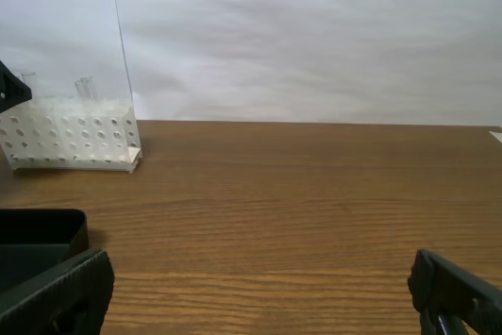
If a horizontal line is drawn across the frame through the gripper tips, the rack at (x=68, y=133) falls above it.
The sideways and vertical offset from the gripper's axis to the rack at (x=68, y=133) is 272 mm to the left and 80 mm down.
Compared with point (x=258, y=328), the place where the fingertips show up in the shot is higher.
